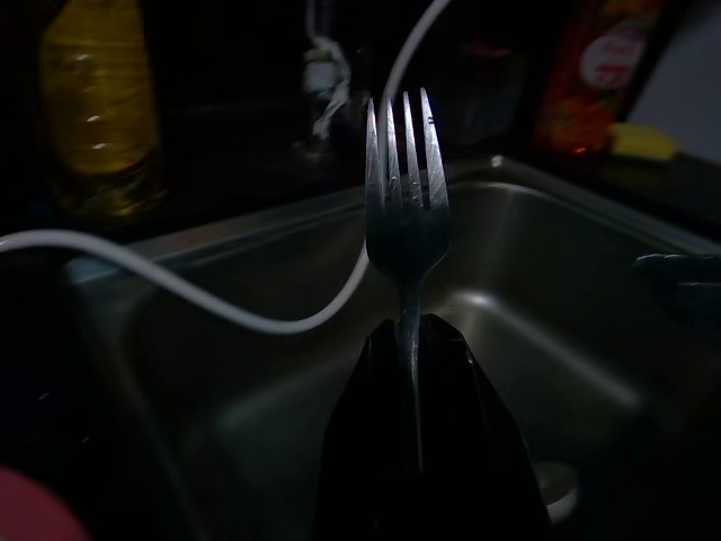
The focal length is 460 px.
Estimate how far point 206,241 lies from the fork seen at 403,203 in the physical scene.
a: 29 centimetres
b: 56 centimetres
-> a
What's the length of the vector from point 47,134 to point 150,463?
a: 46 centimetres
b: 13 centimetres
c: 25 centimetres
d: 7 centimetres
-> c
How far away does point 230,189 sit from the point where this was shot?
a: 19 centimetres
b: 41 centimetres
-> b
Say the depth of the fork seen at 403,203.
a: 6 centimetres
b: 12 centimetres
c: 3 centimetres
d: 2 centimetres
-> b
Need depth of point 47,134 from the camera.
a: 32 centimetres
b: 20 centimetres
-> a
Say whether point 251,441 is located less than 20 centimetres from the camera that shot this.
a: No
b: Yes
-> a
the camera and point 150,463 more than 30 centimetres apart?
a: Yes
b: No
-> b
